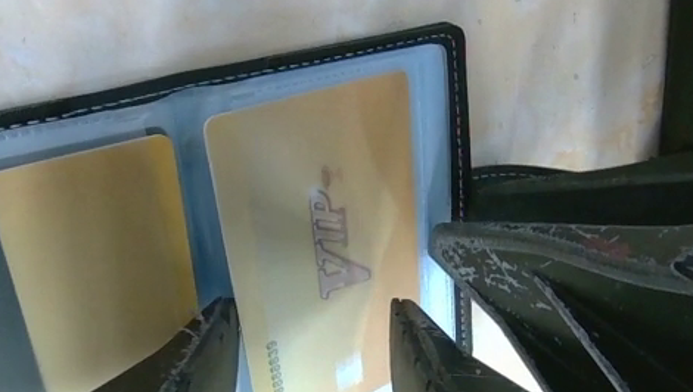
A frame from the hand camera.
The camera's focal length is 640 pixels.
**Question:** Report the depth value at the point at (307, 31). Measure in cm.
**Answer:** 14.9 cm

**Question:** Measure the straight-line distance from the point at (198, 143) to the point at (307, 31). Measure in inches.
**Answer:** 1.6 in

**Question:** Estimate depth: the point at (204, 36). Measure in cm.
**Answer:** 13.7 cm

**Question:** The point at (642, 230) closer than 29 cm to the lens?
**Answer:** yep

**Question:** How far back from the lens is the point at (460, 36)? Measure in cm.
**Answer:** 16.9 cm

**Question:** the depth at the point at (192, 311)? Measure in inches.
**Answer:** 5.4 in

